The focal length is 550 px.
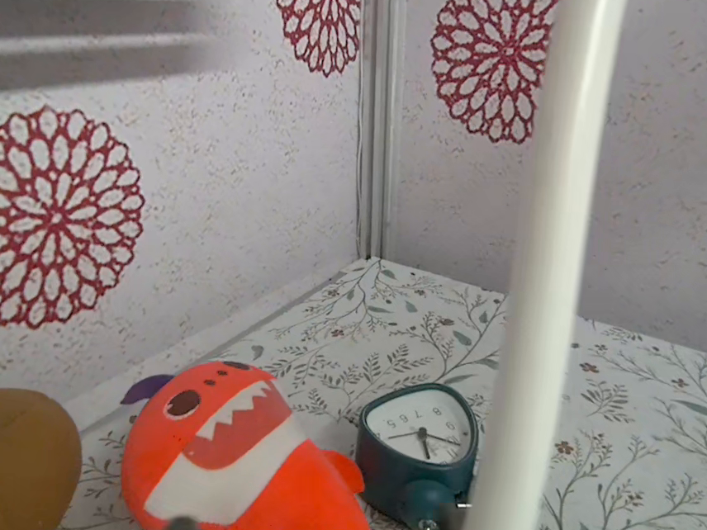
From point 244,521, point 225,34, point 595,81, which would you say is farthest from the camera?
point 225,34

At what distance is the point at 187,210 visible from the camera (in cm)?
53.4

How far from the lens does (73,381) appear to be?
470mm

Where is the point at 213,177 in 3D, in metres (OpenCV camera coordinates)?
(-0.144, -0.084, 0.553)

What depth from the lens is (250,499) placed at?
0.311 meters

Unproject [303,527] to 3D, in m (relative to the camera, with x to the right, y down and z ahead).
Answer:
(-0.028, 0.133, 0.312)

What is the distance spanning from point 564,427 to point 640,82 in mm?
365

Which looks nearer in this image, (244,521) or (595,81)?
(595,81)

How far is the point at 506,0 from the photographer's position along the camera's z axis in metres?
0.660

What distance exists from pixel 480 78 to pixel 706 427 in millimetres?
439

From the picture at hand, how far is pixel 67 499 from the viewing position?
0.339 metres

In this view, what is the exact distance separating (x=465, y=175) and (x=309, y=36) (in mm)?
278

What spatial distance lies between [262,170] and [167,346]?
0.658ft

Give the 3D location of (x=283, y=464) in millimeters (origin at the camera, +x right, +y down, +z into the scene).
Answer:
(-41, 105, 324)

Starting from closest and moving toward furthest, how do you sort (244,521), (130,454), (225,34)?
(244,521)
(130,454)
(225,34)

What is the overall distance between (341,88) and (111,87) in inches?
12.87

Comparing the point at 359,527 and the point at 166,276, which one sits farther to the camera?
the point at 166,276

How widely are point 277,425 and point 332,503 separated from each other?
0.170 ft

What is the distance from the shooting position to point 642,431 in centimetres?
47.5

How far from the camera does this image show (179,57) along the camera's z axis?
19.17 inches

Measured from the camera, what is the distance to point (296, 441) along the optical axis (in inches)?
13.27

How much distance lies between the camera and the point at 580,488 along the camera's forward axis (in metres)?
0.417

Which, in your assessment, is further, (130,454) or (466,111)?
(466,111)
